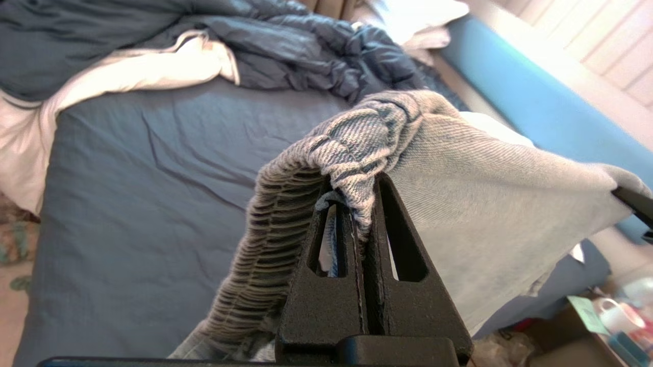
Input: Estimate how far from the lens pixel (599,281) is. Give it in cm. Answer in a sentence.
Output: In this image, the depth of pixel (599,281) is roughly 130.0 cm.
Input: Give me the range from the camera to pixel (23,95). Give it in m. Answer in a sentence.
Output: The z-distance from the camera to pixel (23,95) is 0.753 m.
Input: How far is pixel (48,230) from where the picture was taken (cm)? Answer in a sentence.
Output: The z-distance from the camera to pixel (48,230) is 59.4 cm.
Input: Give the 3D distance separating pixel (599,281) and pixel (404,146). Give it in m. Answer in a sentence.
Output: Going straight from pixel (599,281) to pixel (404,146) covers 1.610 m.
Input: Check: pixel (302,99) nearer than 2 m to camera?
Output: Yep
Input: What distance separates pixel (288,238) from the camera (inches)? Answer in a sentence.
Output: Looking through the camera, pixel (288,238) is about 5.5 in away.
